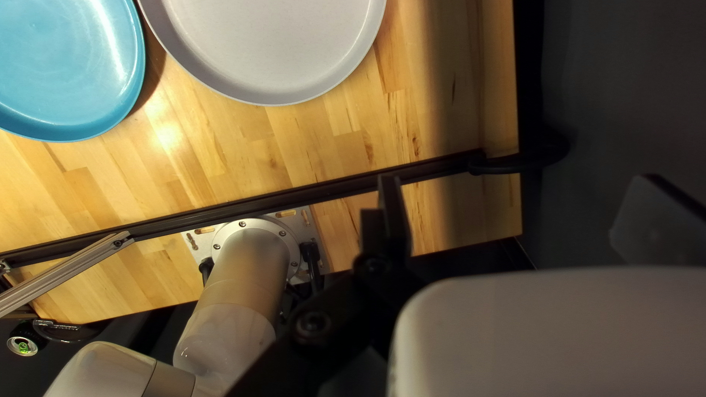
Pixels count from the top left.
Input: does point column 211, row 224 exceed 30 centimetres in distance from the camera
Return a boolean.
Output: True
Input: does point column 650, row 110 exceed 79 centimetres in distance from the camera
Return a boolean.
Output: False
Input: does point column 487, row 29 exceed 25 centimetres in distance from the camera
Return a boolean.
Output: True
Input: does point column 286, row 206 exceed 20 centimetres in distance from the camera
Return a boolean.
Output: True
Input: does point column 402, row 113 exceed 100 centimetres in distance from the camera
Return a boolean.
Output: False
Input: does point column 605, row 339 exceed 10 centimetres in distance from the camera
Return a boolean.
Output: False
